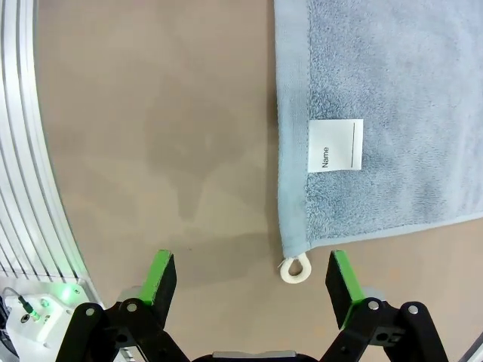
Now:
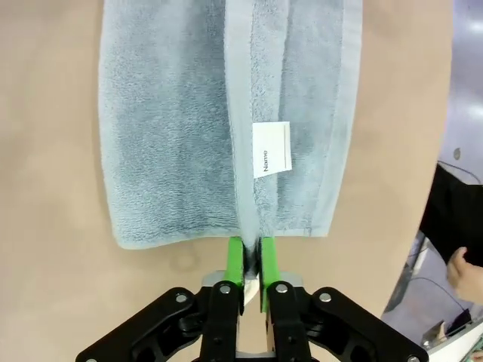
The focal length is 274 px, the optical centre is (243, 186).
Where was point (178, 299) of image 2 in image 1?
on the gripper
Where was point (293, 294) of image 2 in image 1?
on the gripper
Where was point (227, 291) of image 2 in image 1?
on the gripper
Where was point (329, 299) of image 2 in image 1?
on the gripper
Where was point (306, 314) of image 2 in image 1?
on the gripper
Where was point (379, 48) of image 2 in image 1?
out of view
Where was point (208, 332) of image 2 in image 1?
on the gripper
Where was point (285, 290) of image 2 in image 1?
on the gripper
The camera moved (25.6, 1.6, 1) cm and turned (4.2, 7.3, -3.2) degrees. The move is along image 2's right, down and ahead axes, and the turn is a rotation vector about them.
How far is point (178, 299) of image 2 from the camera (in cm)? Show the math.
Same point in image 1: it moves with the camera, so can't triangulate
Depth: about 9.8 cm
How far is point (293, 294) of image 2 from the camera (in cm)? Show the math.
Same point in image 1: it moves with the camera, so can't triangulate
Depth: about 9.8 cm
